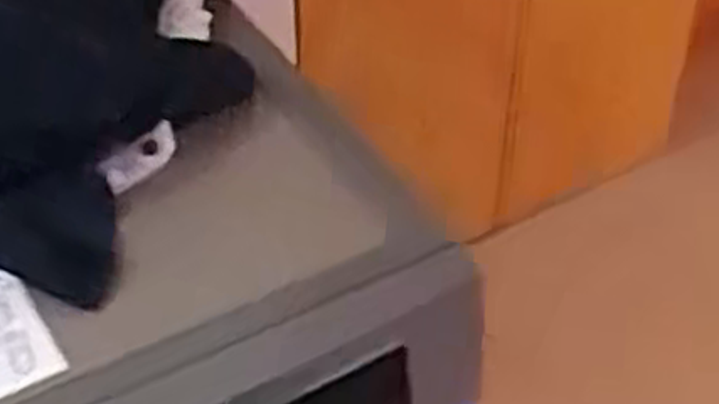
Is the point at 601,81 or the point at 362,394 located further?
the point at 601,81

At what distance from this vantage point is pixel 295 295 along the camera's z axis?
0.803 metres

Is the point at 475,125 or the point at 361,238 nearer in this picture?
the point at 361,238

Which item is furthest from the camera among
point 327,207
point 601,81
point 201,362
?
point 601,81

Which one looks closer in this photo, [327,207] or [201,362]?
[201,362]

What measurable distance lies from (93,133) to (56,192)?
0.162 ft

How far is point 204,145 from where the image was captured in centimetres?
87.1

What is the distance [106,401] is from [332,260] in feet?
0.573

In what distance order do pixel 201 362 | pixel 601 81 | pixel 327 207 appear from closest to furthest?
pixel 201 362
pixel 327 207
pixel 601 81

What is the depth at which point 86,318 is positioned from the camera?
2.560 feet

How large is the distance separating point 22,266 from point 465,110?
0.878 metres

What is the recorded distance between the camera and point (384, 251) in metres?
0.815

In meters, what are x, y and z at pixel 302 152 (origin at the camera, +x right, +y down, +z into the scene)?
(-0.040, -0.035, 0.885)

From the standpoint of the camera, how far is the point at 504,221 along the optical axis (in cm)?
178.3

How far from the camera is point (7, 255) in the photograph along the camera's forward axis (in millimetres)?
812

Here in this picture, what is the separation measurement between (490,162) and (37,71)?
0.890 m

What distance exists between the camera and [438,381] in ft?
2.726

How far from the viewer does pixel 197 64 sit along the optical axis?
3.004ft

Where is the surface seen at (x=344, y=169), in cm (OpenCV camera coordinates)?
(-1.1, -2.3, 87.7)

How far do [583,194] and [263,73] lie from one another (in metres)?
0.997

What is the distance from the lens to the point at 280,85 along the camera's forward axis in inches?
36.61

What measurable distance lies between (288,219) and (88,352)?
161 mm

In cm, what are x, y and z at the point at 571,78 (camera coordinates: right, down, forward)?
(24.5, -14.3, 148.7)
